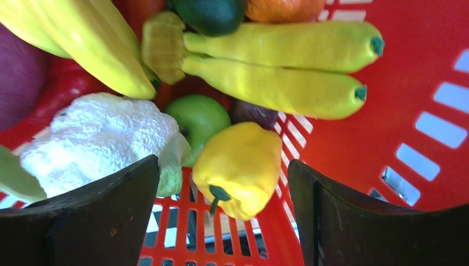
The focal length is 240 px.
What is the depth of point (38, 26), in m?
0.140
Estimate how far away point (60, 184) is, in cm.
14.2
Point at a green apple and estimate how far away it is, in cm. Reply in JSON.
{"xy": [201, 116], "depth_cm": 22.9}
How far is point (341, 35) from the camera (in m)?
0.142
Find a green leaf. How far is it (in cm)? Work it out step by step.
Pixel: (175, 154)
Opposite edges: (164, 197), (180, 133)
Size in pixels = √((180 - 164)² + (197 - 133)²) = 66 px
True size ≈ 4.6 cm
Distance from the camera = focal length · true size / size in pixels = 240 · 4.6 / 66 = 16.7 cm
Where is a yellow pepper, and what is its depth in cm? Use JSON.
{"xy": [236, 166], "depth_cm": 19.0}
